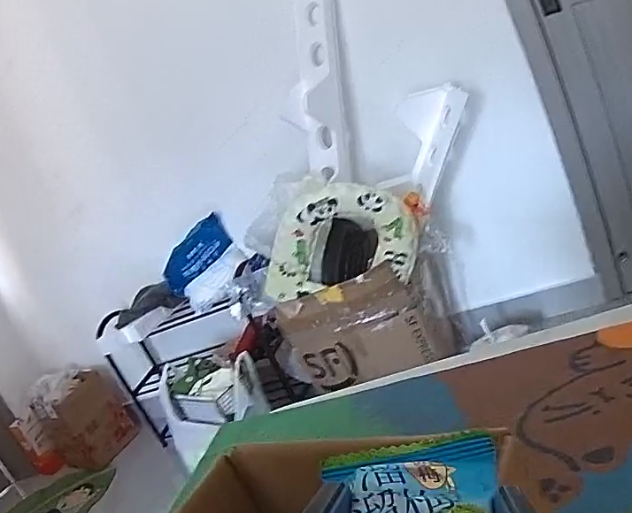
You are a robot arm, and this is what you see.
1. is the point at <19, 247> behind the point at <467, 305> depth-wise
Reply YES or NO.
YES
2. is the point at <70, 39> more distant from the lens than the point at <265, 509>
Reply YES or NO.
YES
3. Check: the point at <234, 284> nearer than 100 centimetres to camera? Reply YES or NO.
NO
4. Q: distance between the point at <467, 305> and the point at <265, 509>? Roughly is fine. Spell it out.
One hundred seventy-three centimetres
